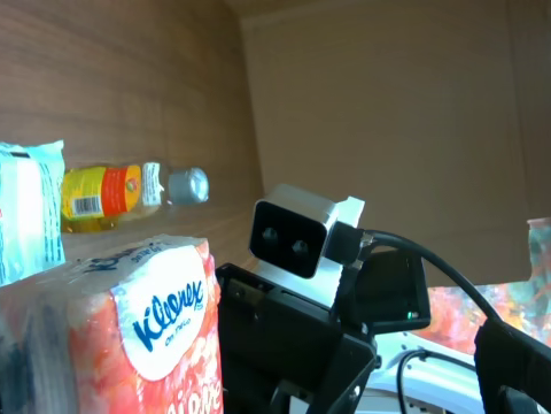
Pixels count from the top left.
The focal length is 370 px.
Q: In this image, is pixel (300, 345) over 10 cm away from the camera? Reply YES or NO.
A: YES
Q: What's the depth of pixel (383, 53) in this frame?
A: 86.2 cm
Q: Tell me the distance from the camera to pixel (98, 82).
A: 44.4 cm
Q: Estimate how far from the lens pixel (60, 291) is.
A: 7.3 cm
Q: Has pixel (66, 339) got more than 3 cm of space between it and the camera? Reply YES or NO.
A: YES
